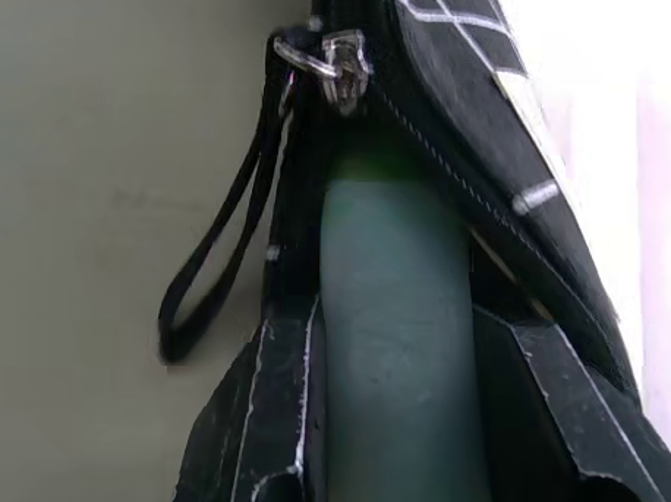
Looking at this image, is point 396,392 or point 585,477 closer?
point 585,477

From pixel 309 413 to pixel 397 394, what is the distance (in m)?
0.02

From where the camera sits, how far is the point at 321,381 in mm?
76

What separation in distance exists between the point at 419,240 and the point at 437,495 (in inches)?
1.40

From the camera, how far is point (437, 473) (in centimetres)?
7.6

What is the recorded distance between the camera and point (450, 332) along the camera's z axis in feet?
0.27

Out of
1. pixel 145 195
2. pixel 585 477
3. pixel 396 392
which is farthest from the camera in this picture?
pixel 145 195

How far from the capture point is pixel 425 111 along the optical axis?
84 millimetres

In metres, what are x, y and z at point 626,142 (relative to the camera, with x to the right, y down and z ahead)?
(0.132, -0.049, 0.257)

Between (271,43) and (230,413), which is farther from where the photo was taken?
(271,43)

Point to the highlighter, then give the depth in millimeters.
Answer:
[400,365], 80 millimeters

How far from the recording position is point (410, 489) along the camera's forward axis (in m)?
0.07

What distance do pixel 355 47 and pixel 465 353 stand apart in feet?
0.16

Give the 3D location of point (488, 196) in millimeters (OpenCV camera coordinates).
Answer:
(22, -8, 82)

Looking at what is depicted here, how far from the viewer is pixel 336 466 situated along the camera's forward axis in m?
0.08

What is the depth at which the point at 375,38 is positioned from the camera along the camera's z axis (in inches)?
3.38

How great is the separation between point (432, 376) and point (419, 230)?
0.02 m

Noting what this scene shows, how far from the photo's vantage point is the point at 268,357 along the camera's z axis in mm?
71
